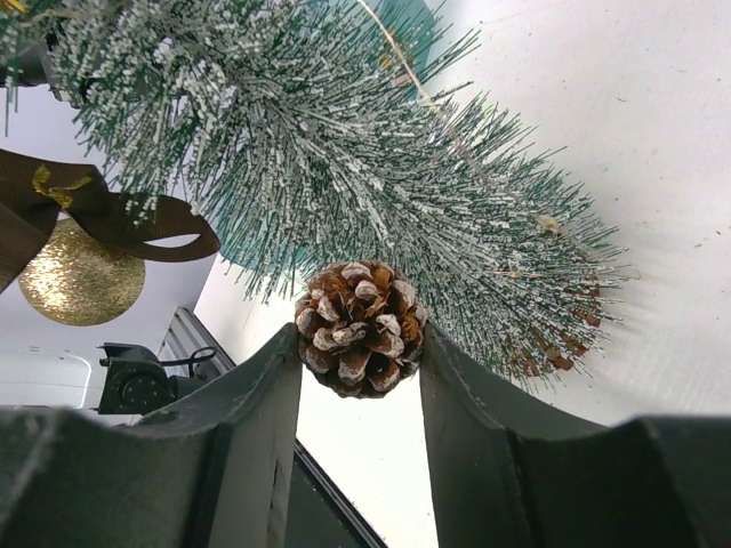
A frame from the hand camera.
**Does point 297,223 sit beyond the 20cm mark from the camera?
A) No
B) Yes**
A

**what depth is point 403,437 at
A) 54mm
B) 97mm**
B

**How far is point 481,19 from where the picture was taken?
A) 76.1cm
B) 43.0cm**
B

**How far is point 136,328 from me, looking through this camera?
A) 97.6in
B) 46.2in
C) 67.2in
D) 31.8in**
D

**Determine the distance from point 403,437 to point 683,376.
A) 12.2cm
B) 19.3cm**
B

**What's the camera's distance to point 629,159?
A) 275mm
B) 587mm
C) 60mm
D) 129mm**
A

